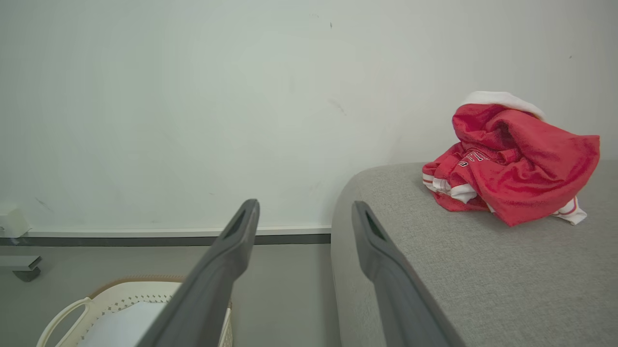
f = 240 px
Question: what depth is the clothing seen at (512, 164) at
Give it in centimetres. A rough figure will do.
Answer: about 27 centimetres

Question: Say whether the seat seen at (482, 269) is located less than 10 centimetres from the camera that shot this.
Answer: nope

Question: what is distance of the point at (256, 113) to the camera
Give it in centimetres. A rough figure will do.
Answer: about 56 centimetres

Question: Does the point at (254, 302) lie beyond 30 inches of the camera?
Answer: nope

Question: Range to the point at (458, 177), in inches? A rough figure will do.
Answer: about 12 inches

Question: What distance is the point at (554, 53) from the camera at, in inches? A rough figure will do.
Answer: about 19 inches

